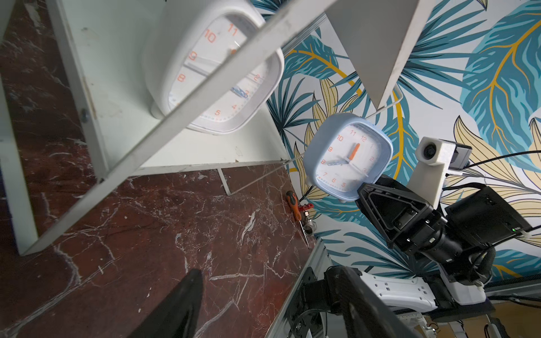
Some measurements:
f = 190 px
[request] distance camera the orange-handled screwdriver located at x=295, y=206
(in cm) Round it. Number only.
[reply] 66
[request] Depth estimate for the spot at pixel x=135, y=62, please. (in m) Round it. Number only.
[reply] 0.15
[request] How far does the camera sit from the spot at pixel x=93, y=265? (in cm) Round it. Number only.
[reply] 20
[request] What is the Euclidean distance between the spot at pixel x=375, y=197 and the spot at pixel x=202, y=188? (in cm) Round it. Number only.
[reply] 30
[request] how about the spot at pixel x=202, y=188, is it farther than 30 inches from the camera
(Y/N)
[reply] N
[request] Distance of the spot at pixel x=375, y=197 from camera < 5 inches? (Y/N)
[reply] N
